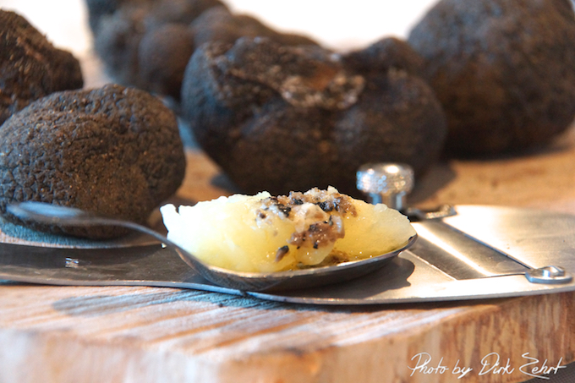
1. what is distance of point [21, 32] to the camera
1: 224 mm 2: 28 mm 3: 112 mm 4: 56 mm
1
2. Please verify whether the lens is less than 99 mm from the mashed potato.
1: No 2: Yes
1
3. At what distance from the camera does point [574, 303] appear?
1: 43 mm 2: 169 mm 3: 86 mm
2
4. How far is the mashed potato at [285, 230] located from the metal spoon at [207, 269]?
18 mm
5. the camera and the metal spoon less than 76 mm apart?
1: No 2: Yes
1
